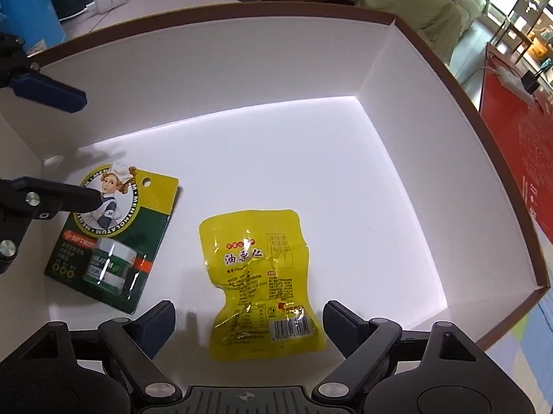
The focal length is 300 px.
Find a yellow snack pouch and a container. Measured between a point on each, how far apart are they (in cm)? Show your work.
Yellow snack pouch: at (261, 283), depth ~ 18.7 cm
Container: at (405, 92), depth ~ 21.0 cm
Offset across the image ~ 20.3 cm
Depth offset = 21.0 - 18.7 = 2.3 cm
Distance = sqrt(offset across the image**2 + depth offset**2) = sqrt(20.3**2 + 2.3**2) = 20.4 cm
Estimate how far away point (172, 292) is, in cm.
19.5
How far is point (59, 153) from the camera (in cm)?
22.6
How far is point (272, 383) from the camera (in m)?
0.180
